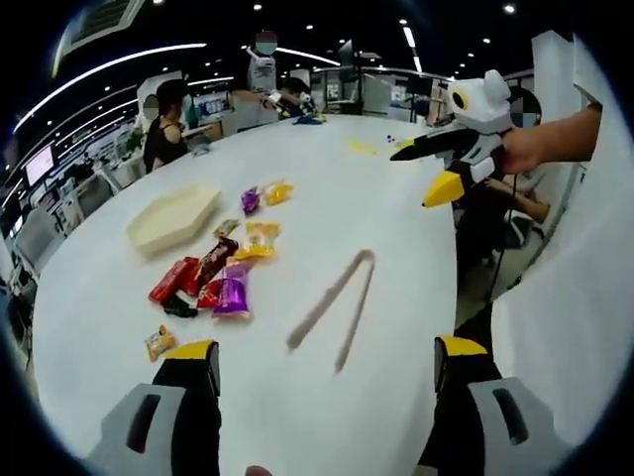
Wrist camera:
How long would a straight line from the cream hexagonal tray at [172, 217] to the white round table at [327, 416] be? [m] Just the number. 0.419
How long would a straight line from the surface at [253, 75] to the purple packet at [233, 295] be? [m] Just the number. 1.555
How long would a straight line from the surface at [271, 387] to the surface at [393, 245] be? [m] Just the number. 0.221
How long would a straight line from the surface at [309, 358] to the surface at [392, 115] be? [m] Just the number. 5.321
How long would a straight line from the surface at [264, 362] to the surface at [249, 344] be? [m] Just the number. 0.023
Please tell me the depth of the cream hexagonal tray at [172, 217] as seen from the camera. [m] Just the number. 0.341
